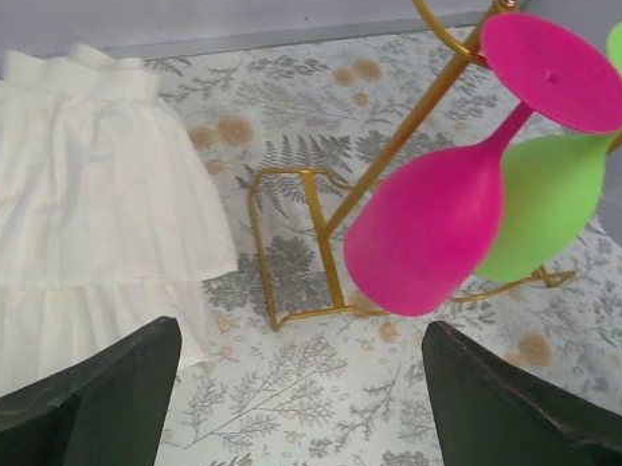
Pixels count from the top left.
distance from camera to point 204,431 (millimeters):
434
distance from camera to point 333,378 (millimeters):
489
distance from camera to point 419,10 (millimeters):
236
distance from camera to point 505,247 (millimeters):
340
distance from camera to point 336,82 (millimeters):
673
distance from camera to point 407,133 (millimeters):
347
